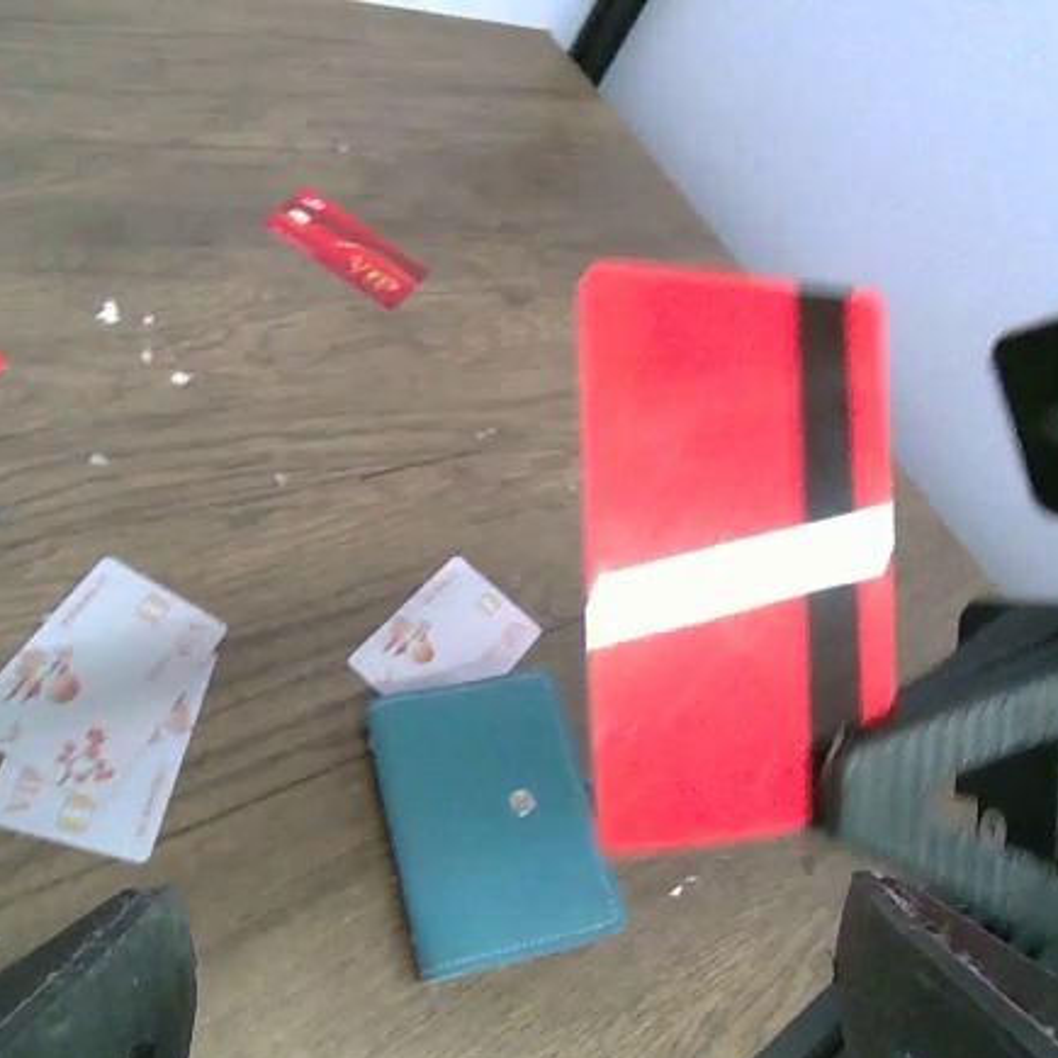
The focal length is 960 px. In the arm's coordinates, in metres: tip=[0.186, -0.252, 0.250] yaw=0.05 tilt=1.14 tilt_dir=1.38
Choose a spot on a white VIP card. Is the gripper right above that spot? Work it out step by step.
White VIP card: at (71, 711)
Spot straight below the gripper: below the picture
Gap right in the picture ≈ -0.052 m
Gap up in the picture ≈ 0.136 m
Picture right, in the arm's axes = (cos(yaw), sin(yaw)) = (cos(0.05), sin(0.05)) = (0.999, 0.050)
Picture up, in the arm's axes = (-sin(yaw), cos(yaw)) = (-0.050, 0.999)
Move = gap right × picture right + gap up × picture up = -0.052 × (0.999, 0.050) + 0.136 × (-0.050, 0.999) = (-0.059, 0.133) m
New position = tip + move = (0.186, -0.252) + (-0.059, 0.133) = (0.127, -0.119) m
Length of the move = √((-0.059)² + 0.133²) = 0.145 m
Lined up (within 0.02 m)? 0.145 ≥ 0.02, so no
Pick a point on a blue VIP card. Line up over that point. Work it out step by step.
Blue VIP card: at (504, 874)
Spot straight below the gripper: below the picture
Gap right in the picture ≈ 0.102 m
Gap up in the picture ≈ 0.095 m
Picture right, in the arm's axes = (cos(yaw), sin(yaw)) = (cos(0.05), sin(0.05)) = (0.999, 0.050)
Picture up, in the arm's axes = (-sin(yaw), cos(yaw)) = (-0.050, 0.999)
Move = gap right × picture right + gap up × picture up = 0.102 × (0.999, 0.050) + 0.095 × (-0.050, 0.999) = (0.097, 0.100) m
New position = tip + move = (0.186, -0.252) + (0.097, 0.100) = (0.283, -0.152) m
Length of the move = √(0.097² + 0.100²) = 0.139 m
Lined up already (within 0.02 m)? 0.139 ≥ 0.02, so no
